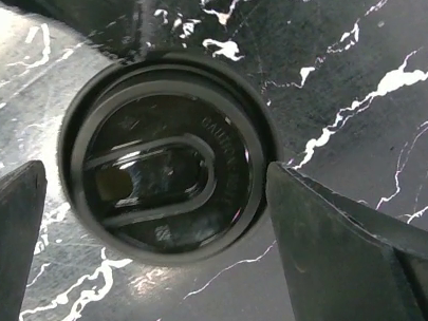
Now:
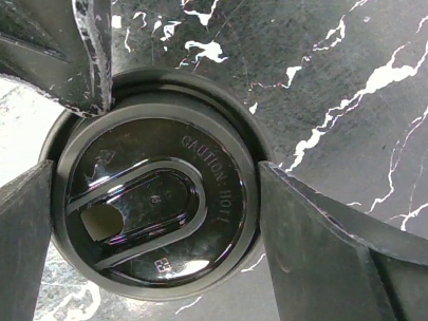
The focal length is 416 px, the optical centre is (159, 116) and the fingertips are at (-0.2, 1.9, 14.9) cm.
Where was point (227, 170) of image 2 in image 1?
[239, 156]
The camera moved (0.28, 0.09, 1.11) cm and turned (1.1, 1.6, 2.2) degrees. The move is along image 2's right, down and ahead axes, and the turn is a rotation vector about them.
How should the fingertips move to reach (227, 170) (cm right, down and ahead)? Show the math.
In image 1: (239, 156)
Lens distortion: small
Without the rotation = (239, 156) rotated by (-1.1, -1.6, -2.2) degrees = (229, 161)
Parallax in y = 161 - 170 = -9 px, too small to triangulate
Depth: about 13.7 cm
Right of the camera = (x - centre x) * depth / focal length = (227 - 159) * 13.7 / 416 = 2.2 cm
Down from the camera = (y - centre y) * depth / focal length = (170 - 116) * 13.7 / 416 = 1.8 cm
From the fingertips = (right, down, depth) - fingertips = (2.2, 1.8, 13.7) - (-0.2, 1.9, 14.9) = (2.4, -0.1, -1.2) cm
Between the fingers? maybe
